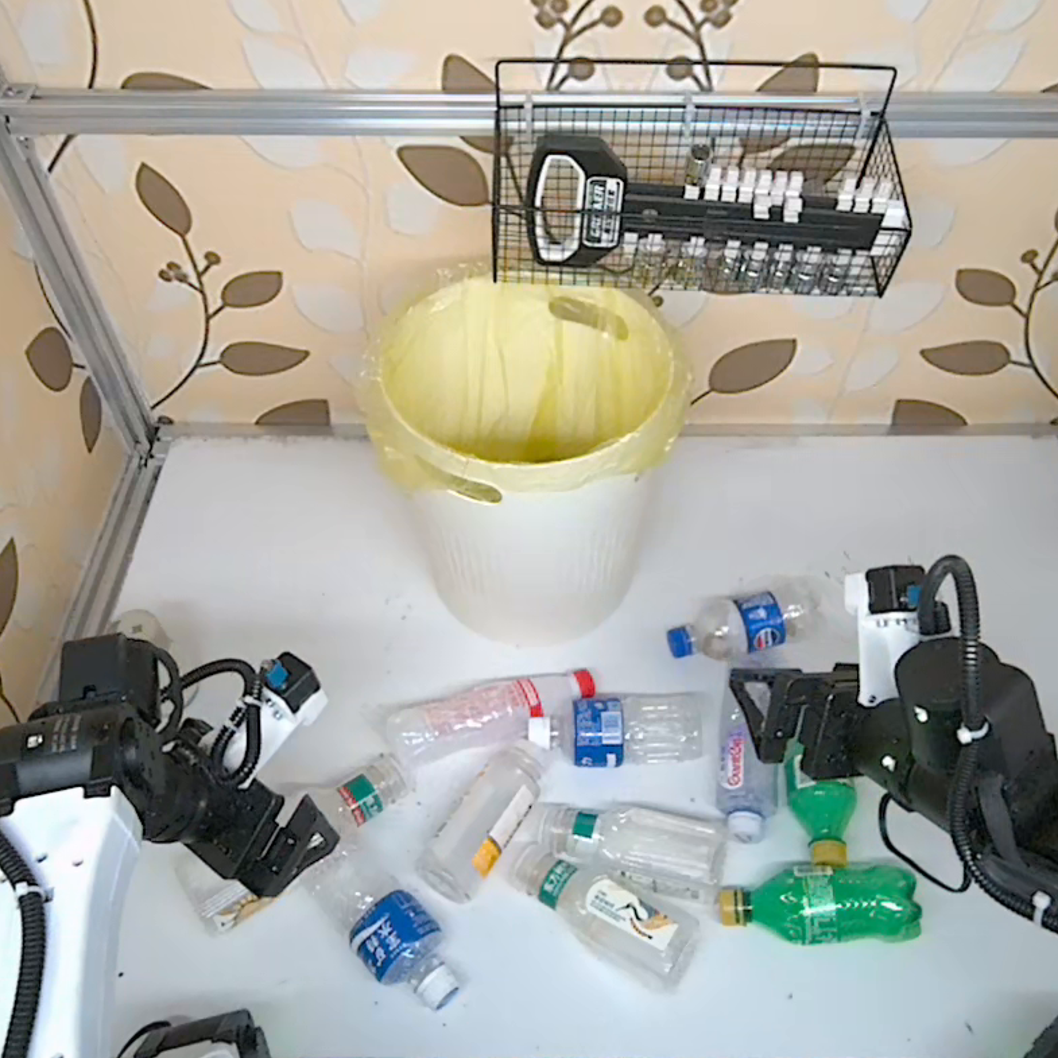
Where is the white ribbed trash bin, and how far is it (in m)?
(555, 562), 0.924 m
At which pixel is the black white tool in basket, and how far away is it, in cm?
(586, 209), 85.4 cm
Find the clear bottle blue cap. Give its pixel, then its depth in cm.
(768, 619), 99.2 cm
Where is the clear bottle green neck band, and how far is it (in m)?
(669, 855), 0.877 m
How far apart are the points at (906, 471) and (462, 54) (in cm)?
69.9
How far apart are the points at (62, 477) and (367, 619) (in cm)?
36.6
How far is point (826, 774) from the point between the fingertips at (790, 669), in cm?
11.0
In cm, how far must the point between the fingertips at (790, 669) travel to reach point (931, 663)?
19.2
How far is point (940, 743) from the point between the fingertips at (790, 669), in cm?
21.3
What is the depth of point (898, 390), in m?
1.20
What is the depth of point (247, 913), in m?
0.84
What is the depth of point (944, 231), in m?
1.04
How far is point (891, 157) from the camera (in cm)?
87.8
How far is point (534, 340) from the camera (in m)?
1.00
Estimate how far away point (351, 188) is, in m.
1.01
